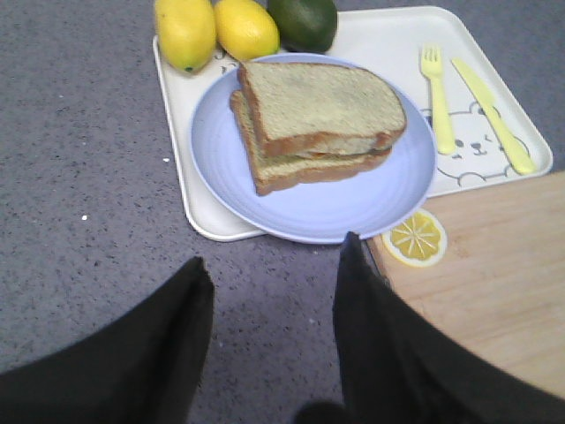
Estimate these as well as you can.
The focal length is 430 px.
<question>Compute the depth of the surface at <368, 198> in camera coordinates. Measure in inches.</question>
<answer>15</answer>
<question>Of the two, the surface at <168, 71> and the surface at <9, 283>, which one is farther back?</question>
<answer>surface at <168, 71></answer>
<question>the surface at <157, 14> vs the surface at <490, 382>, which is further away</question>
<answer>surface at <157, 14></answer>
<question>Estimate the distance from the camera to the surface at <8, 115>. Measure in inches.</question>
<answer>16</answer>
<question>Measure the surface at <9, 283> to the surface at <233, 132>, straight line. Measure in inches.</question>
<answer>9</answer>
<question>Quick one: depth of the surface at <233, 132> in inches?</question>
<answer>17</answer>
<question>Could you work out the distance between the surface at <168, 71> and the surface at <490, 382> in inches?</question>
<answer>17</answer>
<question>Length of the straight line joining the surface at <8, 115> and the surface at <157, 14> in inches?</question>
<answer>7</answer>
